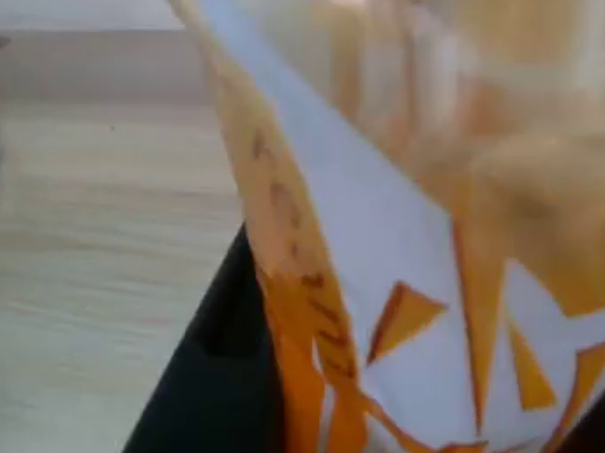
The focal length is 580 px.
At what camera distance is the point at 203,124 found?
0.369 meters

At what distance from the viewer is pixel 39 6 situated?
55.6 centimetres

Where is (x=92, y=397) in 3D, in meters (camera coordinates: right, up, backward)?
(-0.074, -0.061, -0.219)

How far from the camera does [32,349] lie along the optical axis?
24.3 centimetres

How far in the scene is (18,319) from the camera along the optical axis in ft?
0.843

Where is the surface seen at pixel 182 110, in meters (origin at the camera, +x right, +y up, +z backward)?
(-0.077, 0.076, -0.390)

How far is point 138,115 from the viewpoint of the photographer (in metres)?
0.395

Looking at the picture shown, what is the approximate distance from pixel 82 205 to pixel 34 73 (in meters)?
0.221

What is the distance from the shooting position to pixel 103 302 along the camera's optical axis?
0.258 m

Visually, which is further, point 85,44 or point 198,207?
point 85,44

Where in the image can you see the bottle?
(475, 226)

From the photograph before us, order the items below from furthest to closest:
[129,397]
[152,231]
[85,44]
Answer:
[85,44], [152,231], [129,397]

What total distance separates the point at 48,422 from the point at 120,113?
23.8cm

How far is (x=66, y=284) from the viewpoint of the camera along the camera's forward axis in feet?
0.888

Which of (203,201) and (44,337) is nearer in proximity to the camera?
(44,337)

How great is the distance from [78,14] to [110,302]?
0.387 metres

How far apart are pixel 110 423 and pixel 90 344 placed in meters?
0.041

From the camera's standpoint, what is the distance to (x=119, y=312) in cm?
25.1
